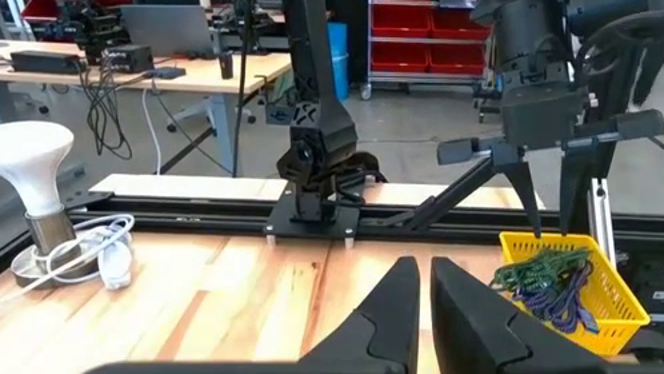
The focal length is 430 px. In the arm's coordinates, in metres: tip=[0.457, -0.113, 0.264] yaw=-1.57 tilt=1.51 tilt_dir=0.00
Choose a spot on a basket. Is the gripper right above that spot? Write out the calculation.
Basket: pixel (607, 298)
Where the gripper would land: below the picture
Gap right in the picture ≈ 0.233 m
Gap up in the picture ≈ 0.284 m
Picture right, in the arm's axes = (cos(yaw), sin(yaw)) = (cos(-1.57), sin(-1.57)) = (0.001, -1.000)
Picture up, in the arm's axes = (-sin(yaw), cos(yaw)) = (1.000, 0.001)
Move = gap right · picture right + gap up · picture up = 0.233 · (0.001, -1.000) + 0.284 · (1.000, 0.001) = (0.284, -0.233) m
Target = tip + move = (0.457, -0.113) + (0.284, -0.233) = (0.741, -0.346) m
Distance to move = √(0.284² + (-0.233)²) = 0.367 m
Lined up (within 0.02 m)? 0.367 ≥ 0.02, so no
